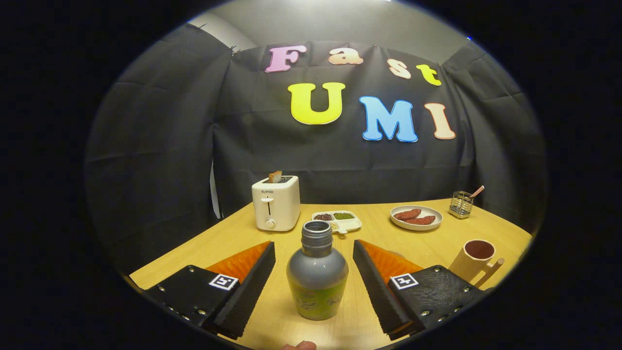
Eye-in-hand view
1. Estimate how far from the lens the surface at column 306, row 87 is.
(1) 730 millimeters (2) 444 millimeters
1
2. Work out how far the table seen at column 388, row 238 is from the camera's viewpoint.
(1) 377 millimeters (2) 269 millimeters (3) 192 millimeters
1
3. How distant is the toaster seen at column 275, row 203 from the table seen at column 388, row 238?
(1) 1112 millimeters (2) 609 millimeters (3) 333 millimeters
3
4. Which lies at the greater depth: the bottle seen at column 317, row 277 or the surface at column 269, row 160?
(1) the bottle seen at column 317, row 277 (2) the surface at column 269, row 160
2
5. quick check: the divided dish seen at column 336, row 219 or the toaster seen at column 275, row 203 closer to cam?
(1) the toaster (2) the divided dish
1
6. Compute the depth of the plate seen at column 416, row 217 in camera coordinates.
(1) 461 millimeters (2) 800 millimeters
1
7. Which of the surface at column 232, row 113 and the surface at column 341, row 230 is at the front, depth-wise?
(1) the surface at column 341, row 230 (2) the surface at column 232, row 113
1
8. How much distance separates the camera from the surface at column 430, row 248?
(1) 286 millimeters (2) 138 millimeters
1
